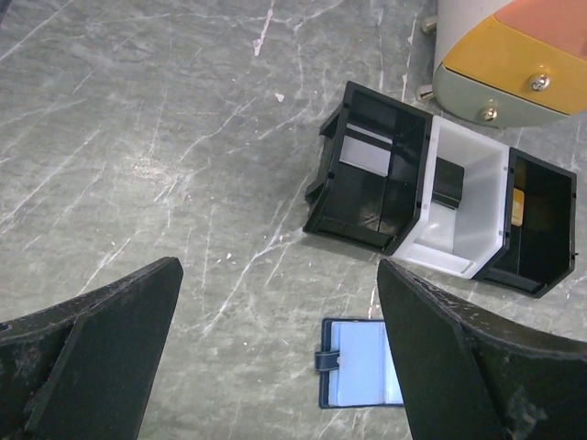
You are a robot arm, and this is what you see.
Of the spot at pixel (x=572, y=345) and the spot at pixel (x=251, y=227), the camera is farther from the spot at pixel (x=251, y=227).
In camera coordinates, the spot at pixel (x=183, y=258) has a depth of 41 cm.
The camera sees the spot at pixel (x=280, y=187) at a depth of 46 cm.
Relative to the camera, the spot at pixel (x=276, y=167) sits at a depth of 46 cm.
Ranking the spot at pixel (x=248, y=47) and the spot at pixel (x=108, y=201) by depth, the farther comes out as the spot at pixel (x=248, y=47).
